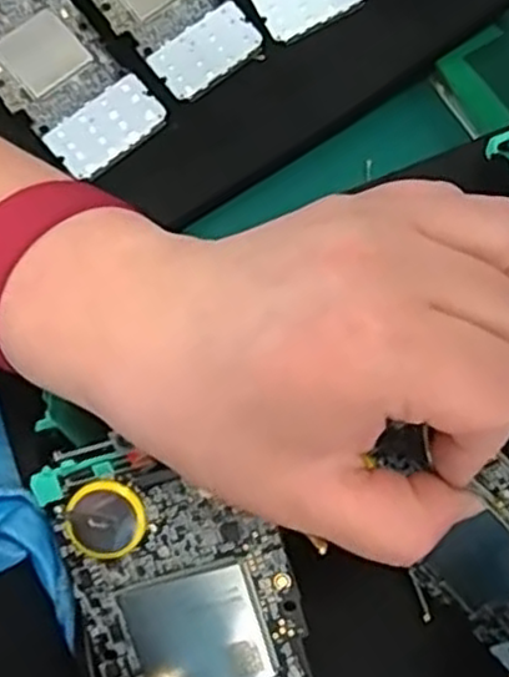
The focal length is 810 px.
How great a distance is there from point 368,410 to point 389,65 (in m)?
0.342

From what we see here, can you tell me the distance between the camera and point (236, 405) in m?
0.196

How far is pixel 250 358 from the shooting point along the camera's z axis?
0.192 meters

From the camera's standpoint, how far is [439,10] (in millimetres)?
468

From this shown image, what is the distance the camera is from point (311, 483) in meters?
0.208

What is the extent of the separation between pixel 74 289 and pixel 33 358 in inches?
0.89

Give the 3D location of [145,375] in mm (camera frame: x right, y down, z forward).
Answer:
(-26, 9, 208)

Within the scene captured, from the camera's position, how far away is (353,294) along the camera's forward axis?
184mm

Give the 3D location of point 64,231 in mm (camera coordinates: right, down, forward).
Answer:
(-53, -31, 236)

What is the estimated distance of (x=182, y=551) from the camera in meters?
0.266

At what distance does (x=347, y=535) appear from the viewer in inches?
8.38

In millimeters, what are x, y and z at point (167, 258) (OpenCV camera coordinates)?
(-23, -23, 227)

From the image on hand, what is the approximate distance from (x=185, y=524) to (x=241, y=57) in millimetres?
319

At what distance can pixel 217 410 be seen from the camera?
19.9cm

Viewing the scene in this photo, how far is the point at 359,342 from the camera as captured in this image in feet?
0.591

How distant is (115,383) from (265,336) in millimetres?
45

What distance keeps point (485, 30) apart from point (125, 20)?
21.8 cm
